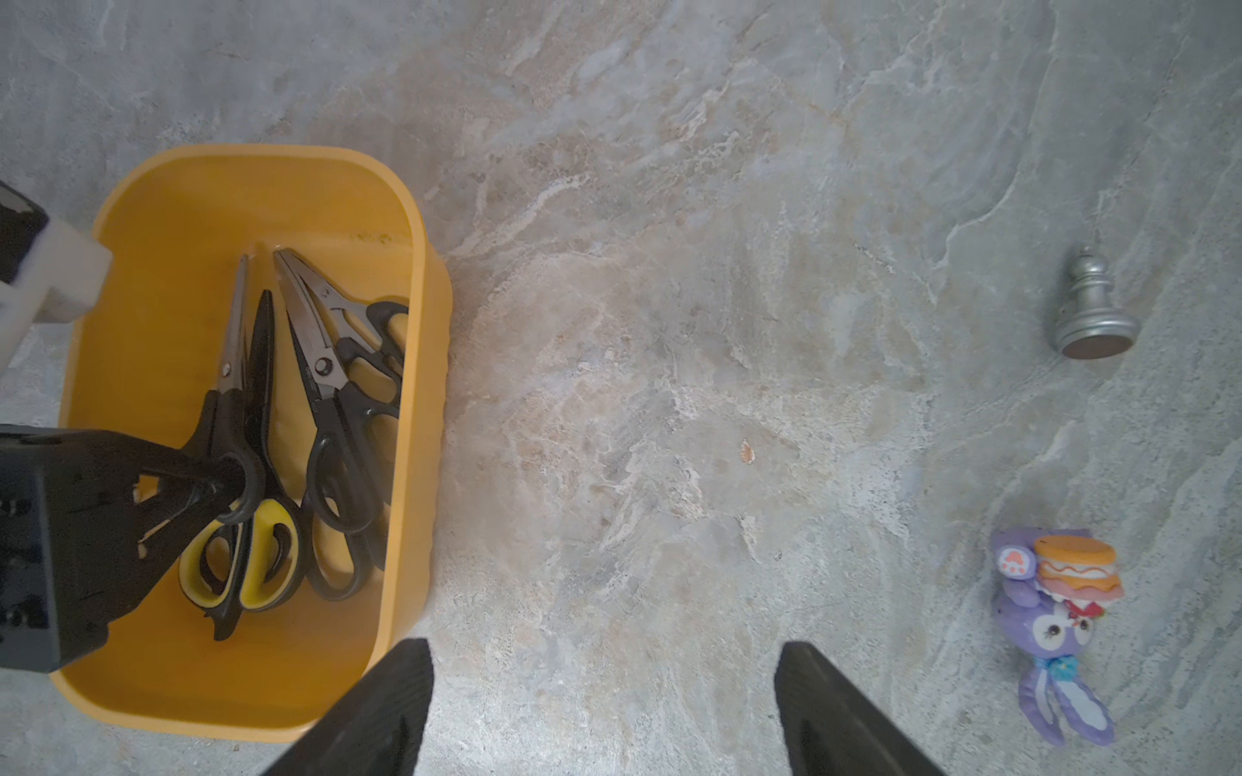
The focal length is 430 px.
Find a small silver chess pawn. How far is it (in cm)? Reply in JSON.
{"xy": [1097, 332], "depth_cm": 21.5}
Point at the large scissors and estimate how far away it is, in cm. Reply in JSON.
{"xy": [252, 540], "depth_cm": 23.9}
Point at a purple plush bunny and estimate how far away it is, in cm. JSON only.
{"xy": [1050, 628], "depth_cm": 20.2}
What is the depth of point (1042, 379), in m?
0.239
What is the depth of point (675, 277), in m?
0.257
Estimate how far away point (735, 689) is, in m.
0.235
